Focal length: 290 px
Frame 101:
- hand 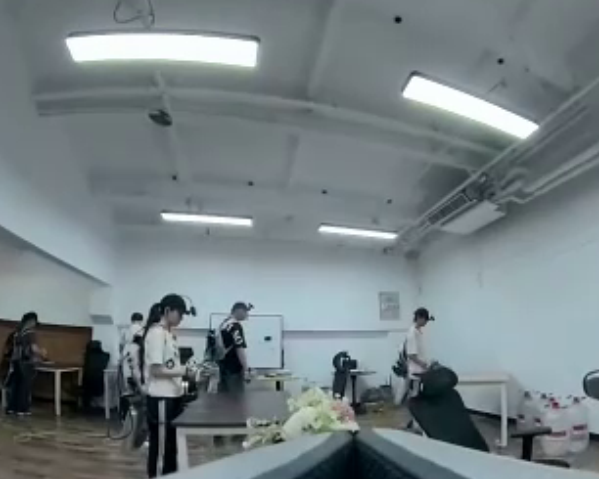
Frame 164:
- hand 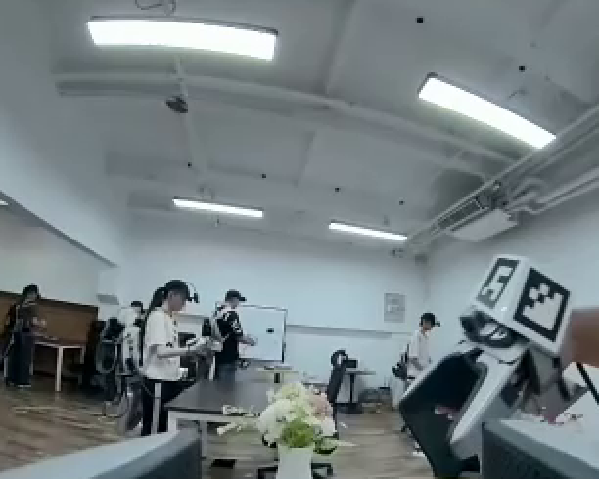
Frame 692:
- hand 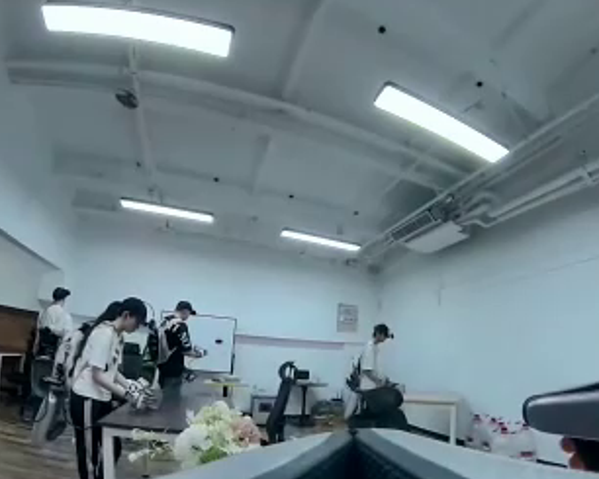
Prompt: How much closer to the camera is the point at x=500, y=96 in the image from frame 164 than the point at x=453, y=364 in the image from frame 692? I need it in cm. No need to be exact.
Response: 103

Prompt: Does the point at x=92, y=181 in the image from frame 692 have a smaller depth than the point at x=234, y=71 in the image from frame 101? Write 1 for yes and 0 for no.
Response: 0

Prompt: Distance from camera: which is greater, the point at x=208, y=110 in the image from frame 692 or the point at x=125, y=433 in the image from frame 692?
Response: point at x=208, y=110 in the image from frame 692

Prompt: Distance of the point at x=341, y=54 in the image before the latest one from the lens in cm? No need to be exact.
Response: 252

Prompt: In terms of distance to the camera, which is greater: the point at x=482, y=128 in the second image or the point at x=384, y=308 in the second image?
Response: point at x=384, y=308 in the second image

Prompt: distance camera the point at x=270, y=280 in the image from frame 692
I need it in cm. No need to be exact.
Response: 542

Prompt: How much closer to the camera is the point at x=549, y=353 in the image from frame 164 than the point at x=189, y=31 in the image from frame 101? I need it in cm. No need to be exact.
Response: 144

